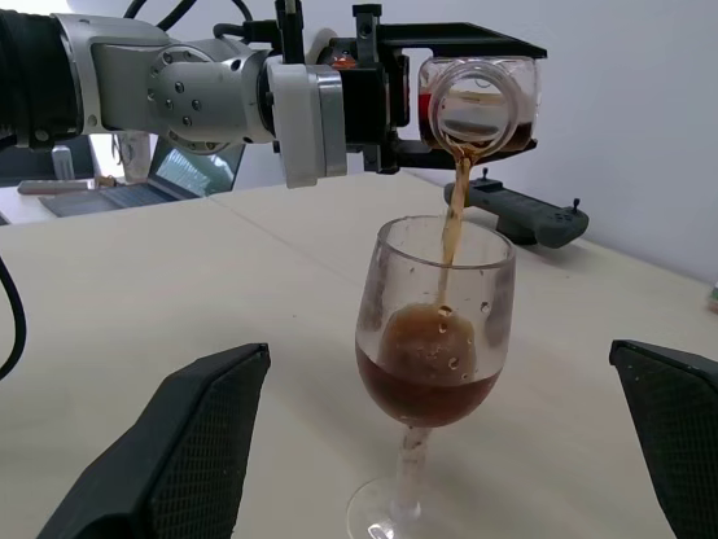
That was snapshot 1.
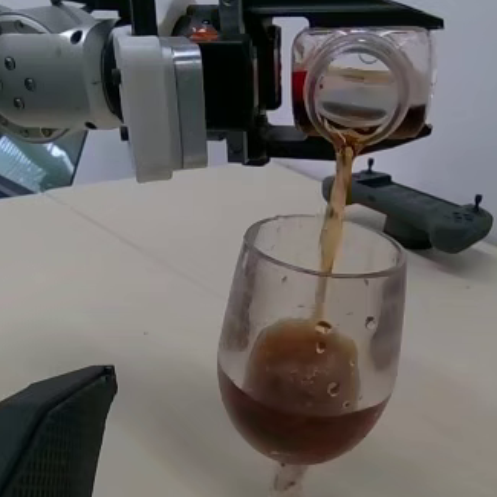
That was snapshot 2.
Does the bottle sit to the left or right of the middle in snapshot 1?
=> Right.
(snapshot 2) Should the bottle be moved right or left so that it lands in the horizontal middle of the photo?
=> Left.
